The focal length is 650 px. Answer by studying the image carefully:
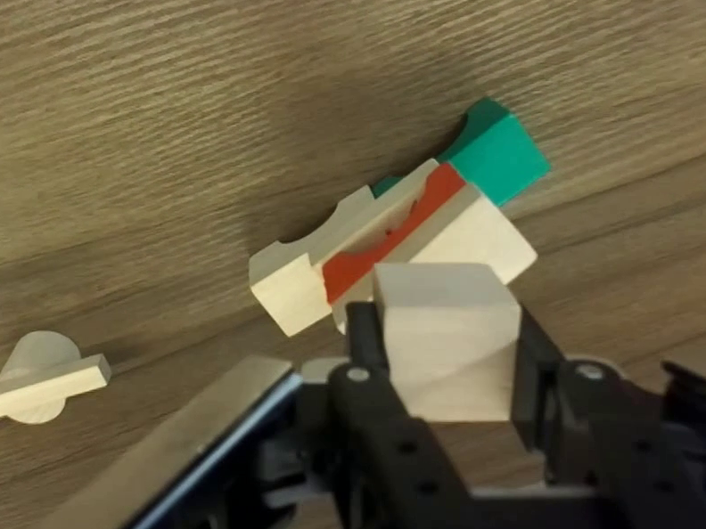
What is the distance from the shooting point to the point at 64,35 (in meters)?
0.239

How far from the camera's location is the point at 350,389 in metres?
0.119

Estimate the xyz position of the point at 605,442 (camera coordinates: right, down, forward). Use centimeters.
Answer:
(3.8, 2.7, 9.8)

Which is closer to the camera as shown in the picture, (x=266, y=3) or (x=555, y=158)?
(x=266, y=3)

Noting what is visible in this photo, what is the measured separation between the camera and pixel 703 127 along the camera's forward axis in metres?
0.288

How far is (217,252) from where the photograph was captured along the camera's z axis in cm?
28.5

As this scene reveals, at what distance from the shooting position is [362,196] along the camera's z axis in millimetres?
272

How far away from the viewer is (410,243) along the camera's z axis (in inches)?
8.05

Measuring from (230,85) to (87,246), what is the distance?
9.3cm

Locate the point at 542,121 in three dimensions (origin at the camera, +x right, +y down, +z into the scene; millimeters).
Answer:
(79, -60, 277)

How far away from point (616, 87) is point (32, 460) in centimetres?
32.5

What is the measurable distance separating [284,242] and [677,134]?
0.579 feet

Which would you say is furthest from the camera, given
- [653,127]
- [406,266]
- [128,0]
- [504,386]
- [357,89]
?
[653,127]

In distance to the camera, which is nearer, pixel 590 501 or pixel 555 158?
pixel 590 501

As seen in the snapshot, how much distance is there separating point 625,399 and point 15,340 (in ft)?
0.876

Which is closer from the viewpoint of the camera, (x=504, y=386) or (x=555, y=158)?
(x=504, y=386)

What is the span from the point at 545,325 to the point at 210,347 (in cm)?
16.3

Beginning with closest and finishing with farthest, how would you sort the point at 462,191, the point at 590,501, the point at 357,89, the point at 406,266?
the point at 590,501, the point at 406,266, the point at 462,191, the point at 357,89

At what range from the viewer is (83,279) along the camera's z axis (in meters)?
0.283

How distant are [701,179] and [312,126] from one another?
0.177m

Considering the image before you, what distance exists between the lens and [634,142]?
28.7 cm

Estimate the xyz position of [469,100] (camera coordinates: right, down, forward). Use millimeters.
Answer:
(47, -67, 269)

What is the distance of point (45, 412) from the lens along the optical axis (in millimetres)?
276
